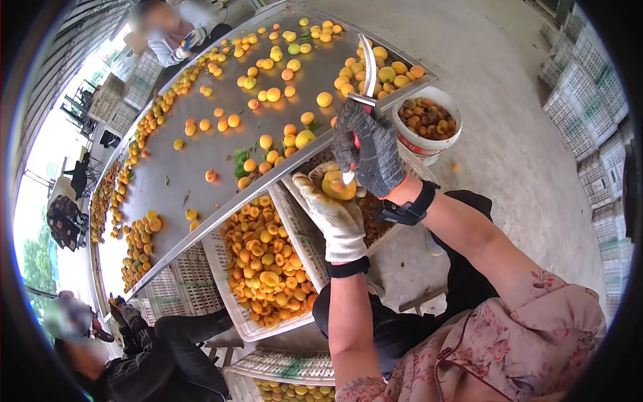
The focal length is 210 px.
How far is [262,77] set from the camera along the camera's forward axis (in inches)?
26.63

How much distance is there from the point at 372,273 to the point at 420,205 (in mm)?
599

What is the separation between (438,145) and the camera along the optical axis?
0.604 metres

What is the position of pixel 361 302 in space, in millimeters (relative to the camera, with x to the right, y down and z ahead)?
(56, 177, 291)

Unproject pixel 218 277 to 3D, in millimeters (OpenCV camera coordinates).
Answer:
(-374, 302, 603)

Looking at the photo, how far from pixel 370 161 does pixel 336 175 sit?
0.087m

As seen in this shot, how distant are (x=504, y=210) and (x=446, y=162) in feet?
1.208

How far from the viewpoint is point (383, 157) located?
0.221 metres

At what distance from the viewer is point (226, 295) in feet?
1.903

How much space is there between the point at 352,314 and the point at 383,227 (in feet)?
1.599

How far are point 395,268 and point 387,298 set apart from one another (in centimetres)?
12.7

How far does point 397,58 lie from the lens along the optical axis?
49.6 cm

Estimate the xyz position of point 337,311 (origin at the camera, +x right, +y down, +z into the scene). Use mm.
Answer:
(19, 185, 278)

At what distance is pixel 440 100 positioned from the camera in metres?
0.654

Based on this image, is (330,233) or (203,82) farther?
(203,82)

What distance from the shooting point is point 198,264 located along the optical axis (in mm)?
811

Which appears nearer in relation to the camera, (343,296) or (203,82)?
(343,296)

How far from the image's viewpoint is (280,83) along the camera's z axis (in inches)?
26.43

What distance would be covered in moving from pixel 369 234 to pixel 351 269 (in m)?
0.478

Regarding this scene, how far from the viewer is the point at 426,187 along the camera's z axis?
0.242m
